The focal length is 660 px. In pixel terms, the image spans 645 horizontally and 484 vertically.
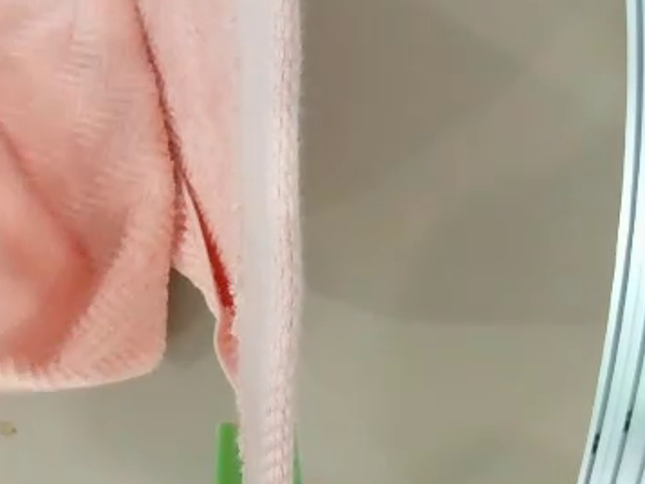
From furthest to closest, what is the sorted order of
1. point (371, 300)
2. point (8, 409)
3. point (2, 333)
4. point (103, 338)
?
point (8, 409) → point (371, 300) → point (103, 338) → point (2, 333)

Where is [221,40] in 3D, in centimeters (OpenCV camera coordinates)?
(-6.2, -12.9, 40.0)

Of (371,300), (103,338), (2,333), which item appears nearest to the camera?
(2,333)

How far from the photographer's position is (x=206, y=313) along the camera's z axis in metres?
0.486

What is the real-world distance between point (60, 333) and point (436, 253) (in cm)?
26.8

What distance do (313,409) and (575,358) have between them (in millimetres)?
202

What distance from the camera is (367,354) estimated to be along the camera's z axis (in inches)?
18.73

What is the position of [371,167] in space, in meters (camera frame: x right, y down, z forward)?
(0.035, -0.053, 0.457)

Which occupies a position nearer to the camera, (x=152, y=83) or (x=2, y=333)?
(x=2, y=333)

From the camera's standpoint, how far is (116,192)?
442 mm

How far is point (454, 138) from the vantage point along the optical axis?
17.59 inches

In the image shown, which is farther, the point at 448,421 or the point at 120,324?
the point at 448,421

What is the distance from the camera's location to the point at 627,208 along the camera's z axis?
57.1 cm

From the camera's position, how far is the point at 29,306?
1.330 ft

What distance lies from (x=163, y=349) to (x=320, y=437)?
0.456 ft

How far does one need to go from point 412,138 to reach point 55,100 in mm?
257

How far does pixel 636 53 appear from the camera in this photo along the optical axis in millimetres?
549

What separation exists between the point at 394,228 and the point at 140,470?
0.960 feet

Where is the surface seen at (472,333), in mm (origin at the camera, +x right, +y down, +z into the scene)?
(109, 65, 463)

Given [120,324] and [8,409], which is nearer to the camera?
[120,324]

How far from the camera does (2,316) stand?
390 millimetres

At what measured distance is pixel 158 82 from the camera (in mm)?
439

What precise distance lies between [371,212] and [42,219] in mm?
230
